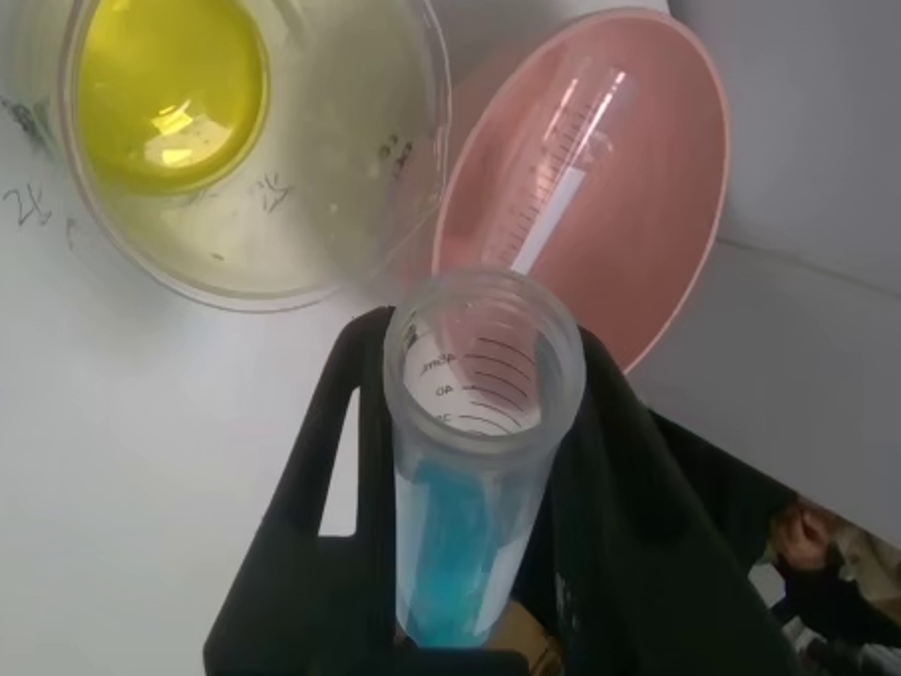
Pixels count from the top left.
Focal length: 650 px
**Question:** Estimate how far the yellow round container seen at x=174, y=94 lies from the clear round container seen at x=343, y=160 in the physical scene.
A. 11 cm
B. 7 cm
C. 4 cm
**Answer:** B.

